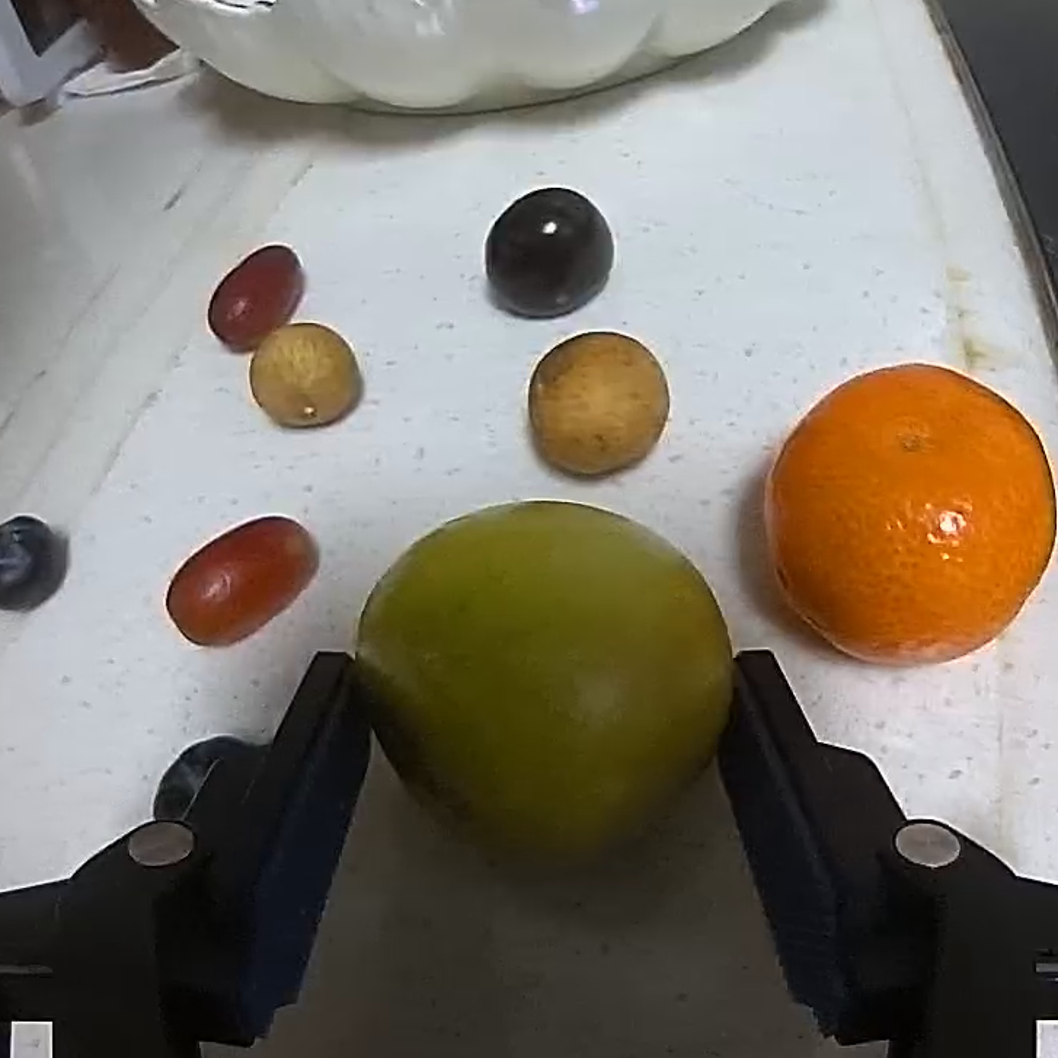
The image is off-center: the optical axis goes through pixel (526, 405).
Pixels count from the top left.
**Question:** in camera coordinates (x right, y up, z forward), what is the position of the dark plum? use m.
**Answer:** (0.001, 0.037, 0.189)

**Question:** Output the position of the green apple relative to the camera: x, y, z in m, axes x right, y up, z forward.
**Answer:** (0.001, -0.027, 0.095)

